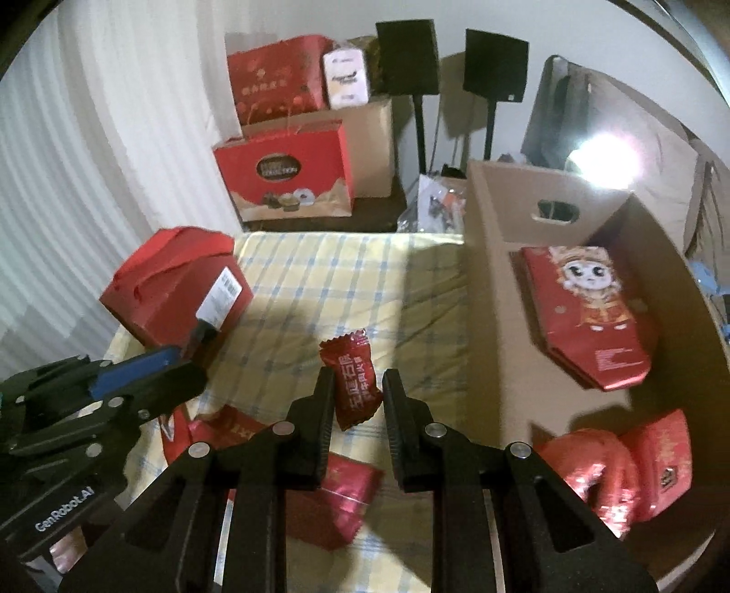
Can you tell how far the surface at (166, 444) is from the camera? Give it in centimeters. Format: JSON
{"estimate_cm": 19.5}
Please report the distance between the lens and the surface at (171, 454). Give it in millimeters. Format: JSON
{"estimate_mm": 190}
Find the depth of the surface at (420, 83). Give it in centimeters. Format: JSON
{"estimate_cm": 54.0}
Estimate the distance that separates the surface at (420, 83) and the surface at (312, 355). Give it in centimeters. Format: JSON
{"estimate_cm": 69.8}
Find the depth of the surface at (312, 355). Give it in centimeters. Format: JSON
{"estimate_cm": 26.0}
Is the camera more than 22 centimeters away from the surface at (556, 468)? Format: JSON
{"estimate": false}
